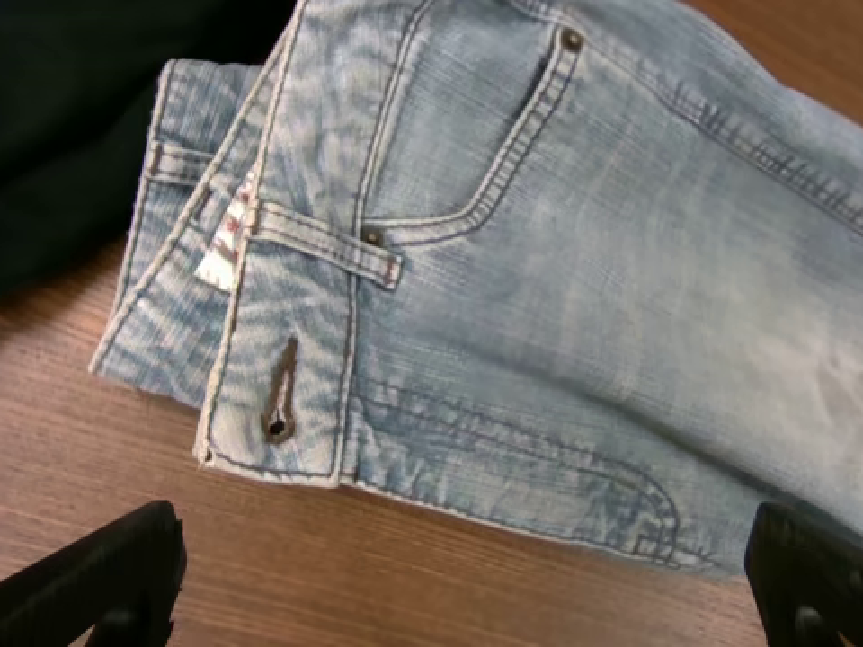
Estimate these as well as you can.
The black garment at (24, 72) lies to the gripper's left.
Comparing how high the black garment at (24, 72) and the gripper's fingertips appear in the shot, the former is higher.
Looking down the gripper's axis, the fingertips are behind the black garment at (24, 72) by 0.123 m.
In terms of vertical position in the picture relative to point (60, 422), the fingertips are further down.
